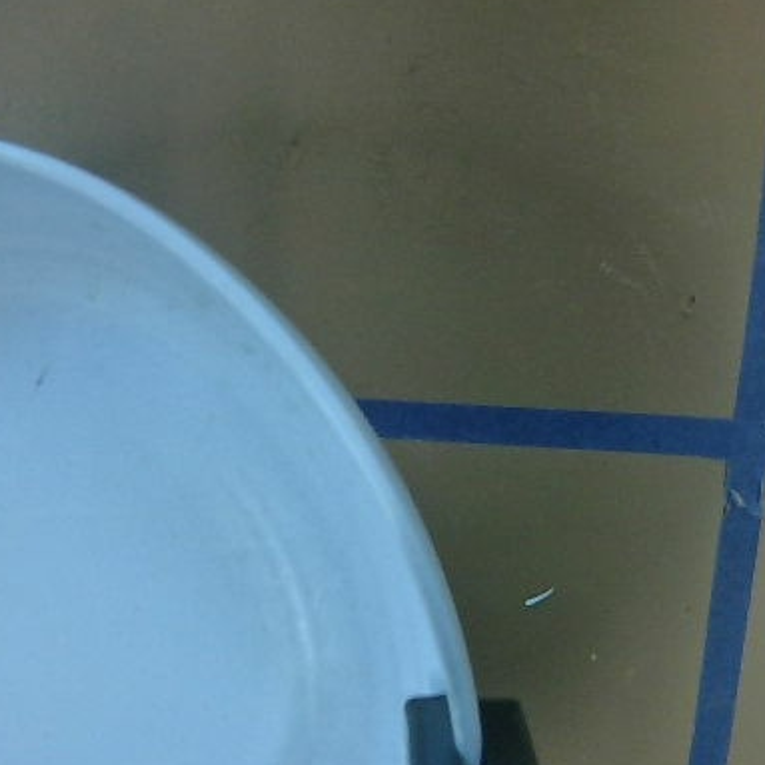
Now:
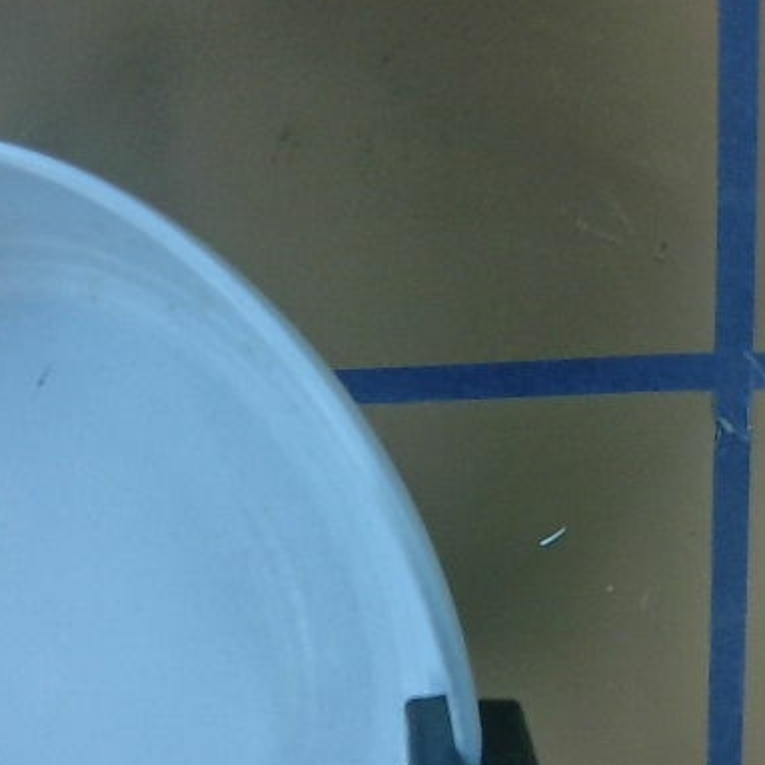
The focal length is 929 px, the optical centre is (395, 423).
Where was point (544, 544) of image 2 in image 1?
[530, 603]
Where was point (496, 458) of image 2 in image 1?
[488, 507]
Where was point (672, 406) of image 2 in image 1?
[682, 471]
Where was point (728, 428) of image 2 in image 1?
[738, 501]
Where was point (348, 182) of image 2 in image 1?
[359, 197]
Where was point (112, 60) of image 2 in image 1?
[117, 39]
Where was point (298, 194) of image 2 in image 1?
[304, 204]
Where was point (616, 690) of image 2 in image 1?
[590, 763]
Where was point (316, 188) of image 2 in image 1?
[324, 200]
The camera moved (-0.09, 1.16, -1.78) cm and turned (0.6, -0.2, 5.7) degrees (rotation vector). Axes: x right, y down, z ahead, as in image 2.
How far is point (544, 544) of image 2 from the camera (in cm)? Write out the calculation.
In image 1: (530, 603)
Lens distortion: small
Without the rotation = (530, 603) rotated by (-0.6, 0.2, -5.7) degrees = (551, 599)
Parallax in y = 599 − 544 = 55 px
Pixels from centre = 599 − 423 = 176 px
Depth = (focal length × move down − pixels from centre × move ahead) ÷ parallax = (929 × 1.16 − 176 × (-1.78)) ÷ 55 = (1077.64 − (-313.28)) ÷ 55 = 1390.92 ÷ 55 = 25.3 cm
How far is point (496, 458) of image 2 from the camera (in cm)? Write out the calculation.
In image 1: (488, 507)
Lens distortion: small
Without the rotation = (488, 507) rotated by (-0.6, 0.2, -5.7) degrees = (500, 507)
Parallax in y = 507 − 458 = 49 px
Pixels from centre = 507 − 423 = 84 px
Depth = (focal length × move down − pixels from centre × move ahead) ÷ parallax = (929 × 1.16 − 84 × (-1.78)) ÷ 49 = (1077.64 − (-149.52)) ÷ 49 = 1227.16 ÷ 49 = 25.0 cm
